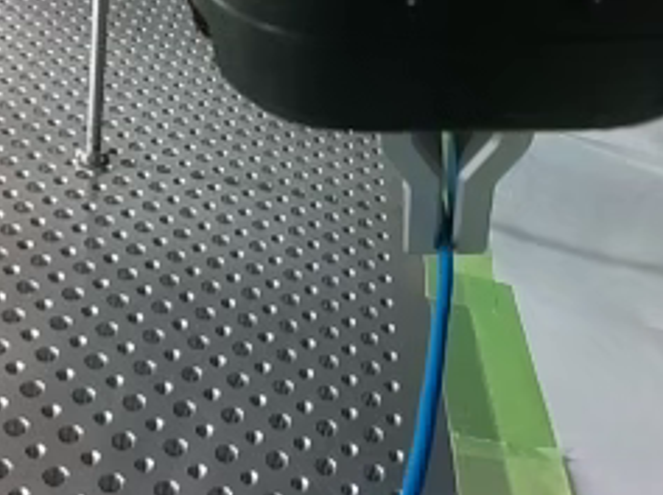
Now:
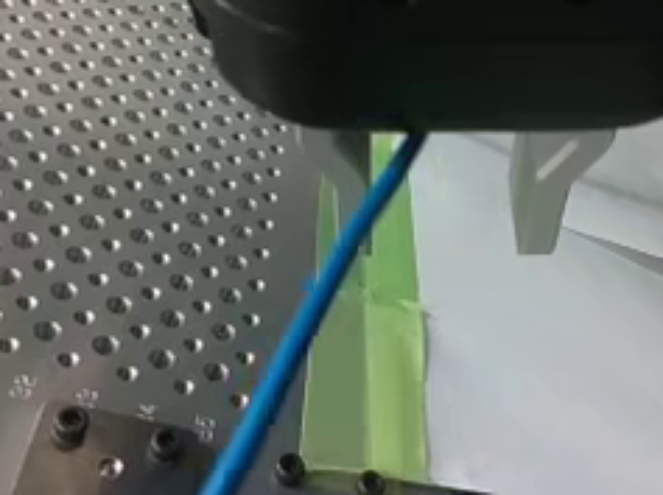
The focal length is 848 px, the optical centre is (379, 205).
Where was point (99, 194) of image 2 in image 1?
[234, 383]
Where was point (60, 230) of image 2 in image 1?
[206, 430]
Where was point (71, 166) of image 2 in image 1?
[204, 359]
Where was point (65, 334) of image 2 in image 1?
out of view
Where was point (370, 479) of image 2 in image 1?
out of view
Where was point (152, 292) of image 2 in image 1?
[302, 482]
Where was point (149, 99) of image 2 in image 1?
[261, 272]
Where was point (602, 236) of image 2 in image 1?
out of view
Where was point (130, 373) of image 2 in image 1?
out of view
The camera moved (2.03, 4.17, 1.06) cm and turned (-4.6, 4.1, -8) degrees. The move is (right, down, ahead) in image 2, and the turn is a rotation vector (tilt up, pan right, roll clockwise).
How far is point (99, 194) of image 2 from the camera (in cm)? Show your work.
Match in image 1: (234, 383)
Lens distortion: small
With the camera's turn undone = (234, 383) rotated by (4.6, -4.1, 8) degrees = (154, 289)
Disparity in y = 289 - 194 = 95 px
Pixels from centre = 289 - 205 = 84 px
Depth = (focal length * move down - pixels from centre * move ahead) / disparity = (848 * 4.17 - 84 * 1.06) / 95 = (3536.16 - 89.04) / 95 = 3447.12 / 95 = 36.3 cm
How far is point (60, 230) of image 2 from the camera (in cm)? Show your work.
Match in image 1: (206, 430)
Lens distortion: small
With the camera's turn undone = (206, 430) rotated by (4.6, -4.1, 8) degrees = (120, 332)
Disparity in y = 332 - 230 = 102 px
Pixels from centre = 332 - 205 = 127 px
Depth = (focal length * move down - pixels from centre * move ahead) / disparity = (848 * 4.17 - 127 * 1.06) / 102 = (3536.16 - 134.62) / 102 = 3401.54 / 102 = 33.3 cm
